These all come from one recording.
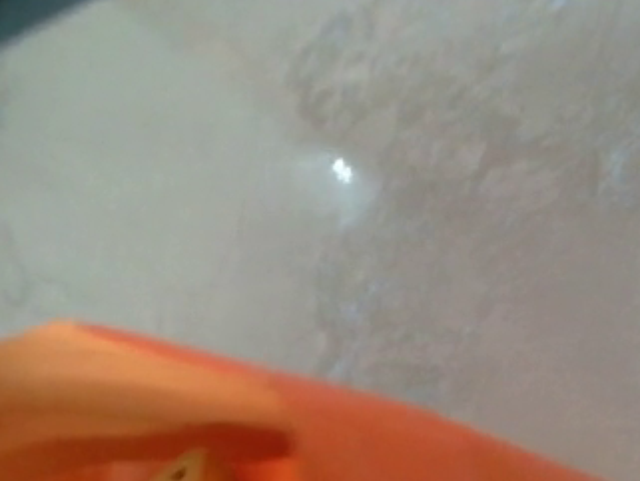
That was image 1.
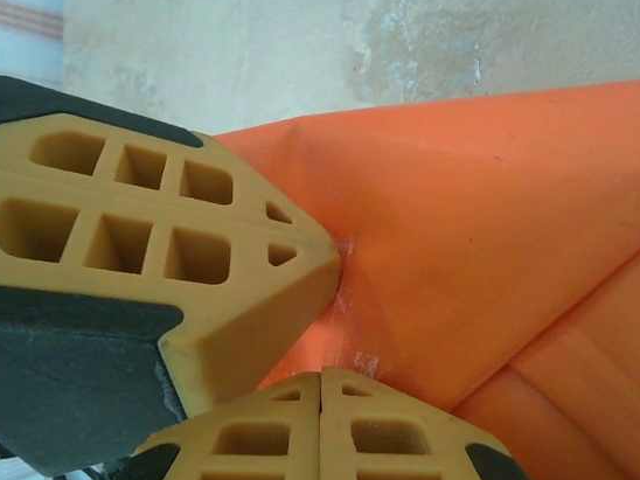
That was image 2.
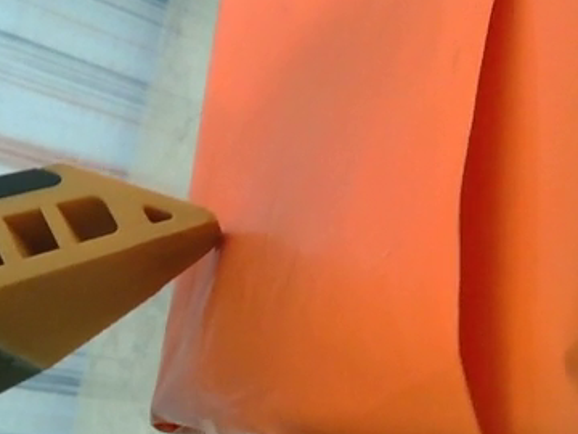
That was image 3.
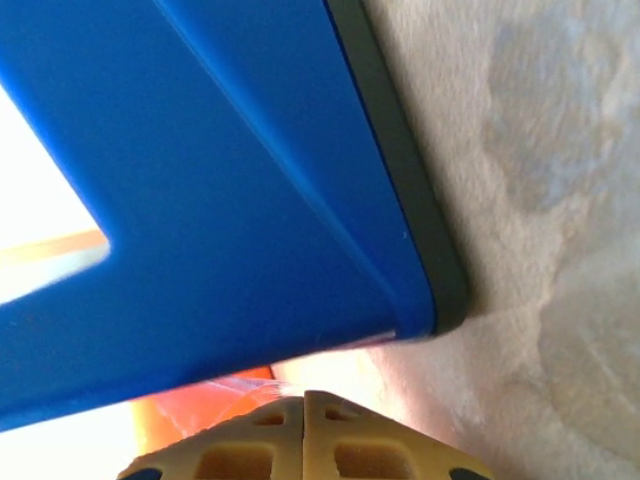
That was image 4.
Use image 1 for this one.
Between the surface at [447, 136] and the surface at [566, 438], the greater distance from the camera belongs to the surface at [447, 136].
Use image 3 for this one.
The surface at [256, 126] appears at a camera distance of 14.8 centimetres.
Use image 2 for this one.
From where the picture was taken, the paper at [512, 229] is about 6.6 centimetres away.
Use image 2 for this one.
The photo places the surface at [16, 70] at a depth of 58.1 centimetres.
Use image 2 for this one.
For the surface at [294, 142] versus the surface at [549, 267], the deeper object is the surface at [294, 142].
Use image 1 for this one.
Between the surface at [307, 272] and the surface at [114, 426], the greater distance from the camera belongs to the surface at [307, 272].
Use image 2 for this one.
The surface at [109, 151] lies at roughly 8.1 centimetres from the camera.
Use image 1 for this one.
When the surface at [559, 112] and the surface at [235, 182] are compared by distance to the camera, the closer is the surface at [559, 112].
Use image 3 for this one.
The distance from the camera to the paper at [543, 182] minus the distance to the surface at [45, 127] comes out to -64.3 centimetres.
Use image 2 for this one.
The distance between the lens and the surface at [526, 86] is 20.8 centimetres.
